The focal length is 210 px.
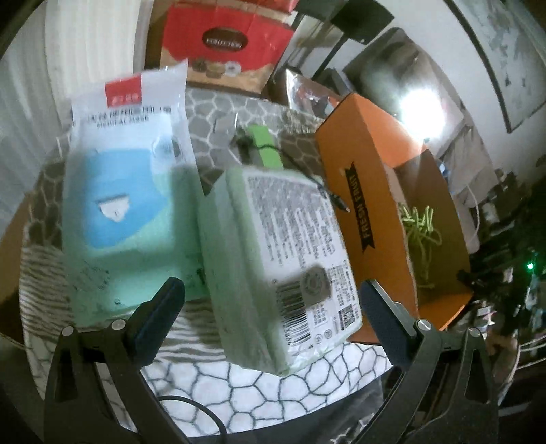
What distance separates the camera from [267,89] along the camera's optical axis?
1.996ft

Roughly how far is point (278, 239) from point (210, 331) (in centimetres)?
10.6

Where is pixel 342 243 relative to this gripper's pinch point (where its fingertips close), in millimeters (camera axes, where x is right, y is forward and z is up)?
(55, 24, 18)

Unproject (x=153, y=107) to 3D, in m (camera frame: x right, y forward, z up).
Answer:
(-0.130, 0.182, 0.125)

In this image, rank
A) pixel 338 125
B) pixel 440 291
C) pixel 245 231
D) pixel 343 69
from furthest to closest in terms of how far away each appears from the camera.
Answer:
pixel 343 69
pixel 440 291
pixel 338 125
pixel 245 231

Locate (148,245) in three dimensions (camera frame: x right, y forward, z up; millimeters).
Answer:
(-96, 145, -19)

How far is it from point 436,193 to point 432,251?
0.371 feet

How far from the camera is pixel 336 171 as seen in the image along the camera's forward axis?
9.89 inches

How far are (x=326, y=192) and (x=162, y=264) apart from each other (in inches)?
5.63

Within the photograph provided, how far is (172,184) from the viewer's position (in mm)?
169

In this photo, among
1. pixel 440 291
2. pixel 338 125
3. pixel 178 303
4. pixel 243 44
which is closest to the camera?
pixel 178 303

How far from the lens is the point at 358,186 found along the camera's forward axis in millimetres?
213

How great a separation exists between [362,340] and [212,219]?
0.190 meters

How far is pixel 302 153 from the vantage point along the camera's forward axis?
27.5 cm

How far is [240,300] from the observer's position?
0.375 feet

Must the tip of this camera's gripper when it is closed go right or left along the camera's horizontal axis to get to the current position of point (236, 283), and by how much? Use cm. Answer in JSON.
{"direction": "left", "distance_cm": 2.0}

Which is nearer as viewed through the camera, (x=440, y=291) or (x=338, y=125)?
(x=338, y=125)

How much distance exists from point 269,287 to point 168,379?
12.9 cm

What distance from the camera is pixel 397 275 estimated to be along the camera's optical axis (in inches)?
6.02

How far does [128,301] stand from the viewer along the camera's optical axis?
0.125 metres

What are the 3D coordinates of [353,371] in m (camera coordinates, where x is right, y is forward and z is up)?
(0.095, 0.184, -0.173)

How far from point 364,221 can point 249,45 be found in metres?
0.524

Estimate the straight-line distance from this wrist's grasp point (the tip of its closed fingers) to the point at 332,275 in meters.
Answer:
0.041

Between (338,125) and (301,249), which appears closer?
(301,249)

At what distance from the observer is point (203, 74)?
47.3cm

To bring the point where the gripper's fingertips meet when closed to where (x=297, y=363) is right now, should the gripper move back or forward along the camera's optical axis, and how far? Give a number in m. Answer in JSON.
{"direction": "back", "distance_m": 0.037}

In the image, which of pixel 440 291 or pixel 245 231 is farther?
pixel 440 291
